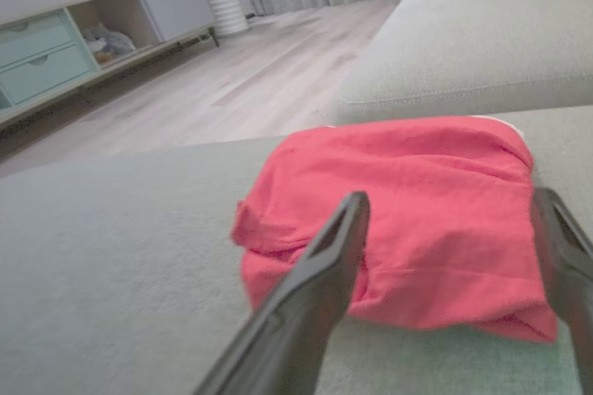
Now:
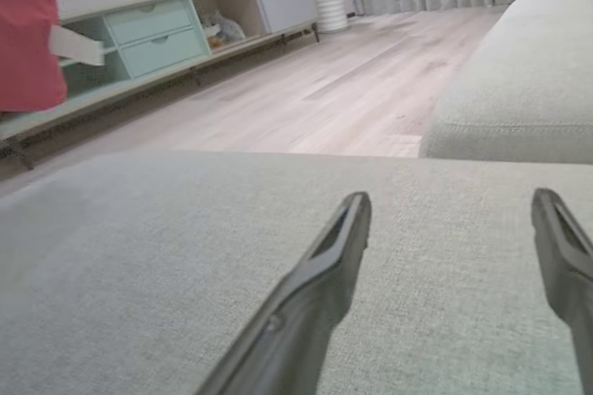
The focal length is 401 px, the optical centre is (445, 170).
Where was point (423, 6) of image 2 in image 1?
[326, 1]
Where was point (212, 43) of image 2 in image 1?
[100, 58]
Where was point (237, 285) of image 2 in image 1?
[181, 228]
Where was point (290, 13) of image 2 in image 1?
[183, 19]
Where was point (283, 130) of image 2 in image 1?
[194, 138]
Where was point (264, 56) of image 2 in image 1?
[160, 67]
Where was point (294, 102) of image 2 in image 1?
[201, 110]
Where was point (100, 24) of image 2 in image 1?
out of view
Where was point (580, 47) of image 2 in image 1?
[458, 28]
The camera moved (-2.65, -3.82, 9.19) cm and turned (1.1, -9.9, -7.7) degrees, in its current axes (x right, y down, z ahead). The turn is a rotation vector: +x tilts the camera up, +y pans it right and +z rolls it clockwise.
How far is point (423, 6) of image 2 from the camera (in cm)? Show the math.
Same point in image 1: (326, 1)
Lens distortion: small
Without the rotation = (326, 1) rotated by (-1.1, 9.9, 7.7) degrees = (421, 6)
Disparity in x = 421 - 423 = -2 px, too small to triangulate
Depth by eye ≈ 364.9 cm
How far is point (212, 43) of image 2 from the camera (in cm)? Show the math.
Same point in image 1: (100, 58)
Lens distortion: too large to triangulate
Depth by eye ≈ 230.6 cm
